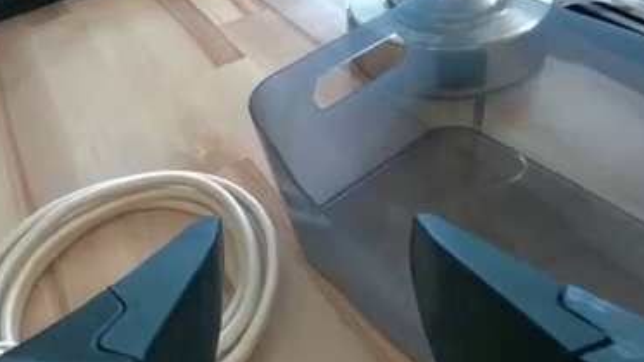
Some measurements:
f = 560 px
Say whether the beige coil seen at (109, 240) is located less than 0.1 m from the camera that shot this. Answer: No
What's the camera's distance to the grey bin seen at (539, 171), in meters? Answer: As far as I can tell, the grey bin seen at (539, 171) is 0.294 m from the camera.
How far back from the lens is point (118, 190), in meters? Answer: From the viewpoint of this photo, point (118, 190) is 0.290 m away.
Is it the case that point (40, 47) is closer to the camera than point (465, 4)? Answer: No
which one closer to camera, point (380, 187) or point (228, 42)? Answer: In the comparison between point (380, 187) and point (228, 42), the closer to the camera is point (380, 187).
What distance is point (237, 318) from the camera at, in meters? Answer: Looking through the camera, point (237, 318) is about 0.244 m away.
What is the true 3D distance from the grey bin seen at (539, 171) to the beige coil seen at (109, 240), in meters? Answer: The distance of the grey bin seen at (539, 171) from the beige coil seen at (109, 240) is about 0.224 m.
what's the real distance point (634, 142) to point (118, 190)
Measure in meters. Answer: The segment joining point (634, 142) and point (118, 190) has a length of 0.271 m.
